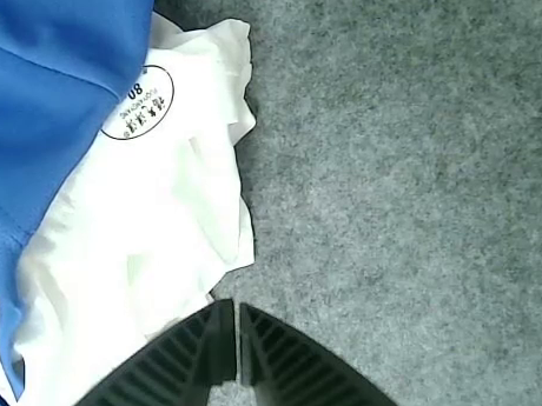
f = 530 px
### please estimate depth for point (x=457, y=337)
239 millimeters

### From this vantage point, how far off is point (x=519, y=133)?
213 millimeters

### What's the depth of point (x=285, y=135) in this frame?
216 millimeters

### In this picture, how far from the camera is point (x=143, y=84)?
187 millimeters

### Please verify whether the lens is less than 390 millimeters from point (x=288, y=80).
yes

